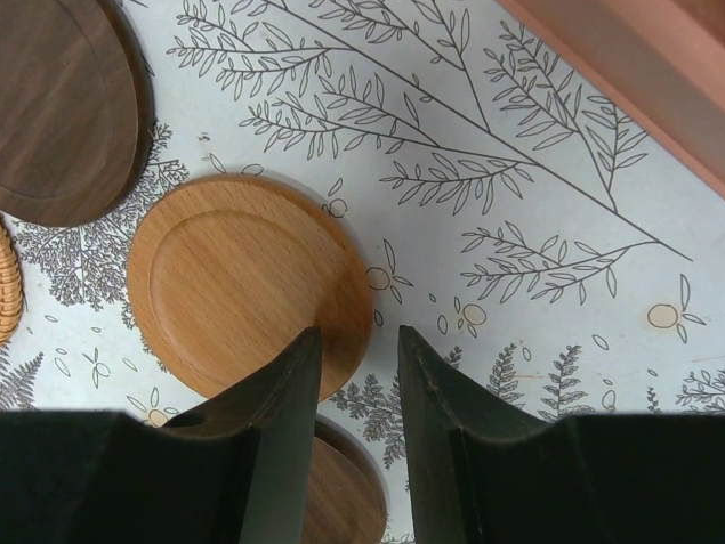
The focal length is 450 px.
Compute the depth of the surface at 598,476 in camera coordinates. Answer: Close to 0.03 meters.
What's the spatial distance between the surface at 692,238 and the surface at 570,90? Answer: Just about 0.05 meters.
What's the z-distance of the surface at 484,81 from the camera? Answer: Roughly 0.12 meters from the viewpoint.
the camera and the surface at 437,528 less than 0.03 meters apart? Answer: no
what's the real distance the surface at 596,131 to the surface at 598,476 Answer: 0.11 meters
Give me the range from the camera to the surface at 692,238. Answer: 0.13 meters from the camera.
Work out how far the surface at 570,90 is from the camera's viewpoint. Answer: It's about 0.12 meters away.
